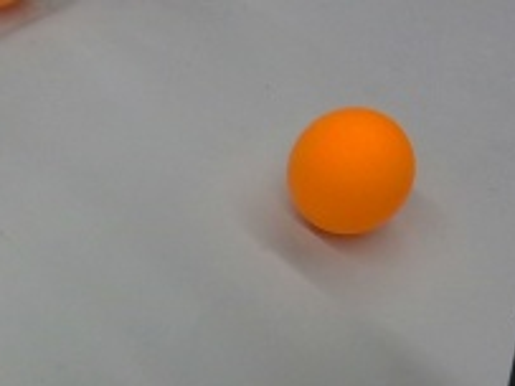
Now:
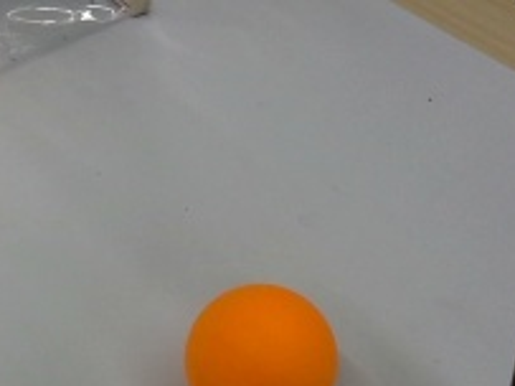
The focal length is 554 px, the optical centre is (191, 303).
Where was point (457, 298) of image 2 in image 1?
[504, 145]
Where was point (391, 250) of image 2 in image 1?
[444, 111]
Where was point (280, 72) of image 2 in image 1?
out of view
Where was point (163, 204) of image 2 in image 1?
[245, 85]
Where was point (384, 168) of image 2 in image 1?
[433, 51]
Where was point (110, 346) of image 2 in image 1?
[214, 187]
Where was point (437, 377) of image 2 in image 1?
[490, 202]
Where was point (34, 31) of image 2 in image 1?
out of view
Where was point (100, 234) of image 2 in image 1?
[194, 109]
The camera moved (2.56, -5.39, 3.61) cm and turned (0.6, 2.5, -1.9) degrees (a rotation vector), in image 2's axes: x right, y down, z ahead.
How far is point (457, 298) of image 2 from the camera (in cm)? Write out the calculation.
Match in image 1: (504, 145)
Lens distortion: small
Corrected for the turn = (504, 145) rotated by (-0.6, -2.5, 1.9) degrees = (477, 165)
Shift in y = 165 - 298 = -133 px
Pixels from centre = 165 - 303 = -138 px
Depth = (focal length * move down - pixels from centre * move ahead) / shift = (554 * (-5.39) - (-138) * 3.61) / (-133) = (-2986.06 - (-498.18)) / (-133) = -2487.88 / (-133) = 18.7 cm
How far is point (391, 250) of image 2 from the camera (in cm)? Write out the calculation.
Match in image 1: (444, 111)
Lens distortion: small
Corrected for the turn = (444, 111) rotated by (-0.6, -2.5, 1.9) degrees = (420, 129)
Shift in y = 129 - 250 = -121 px
Pixels from centre = 129 - 303 = -174 px
Depth = (focal length * move down - pixels from centre * move ahead) / shift = (554 * (-5.39) - (-174) * 3.61) / (-121) = (-2986.06 - (-628.14)) / (-121) = -2357.92 / (-121) = 19.5 cm
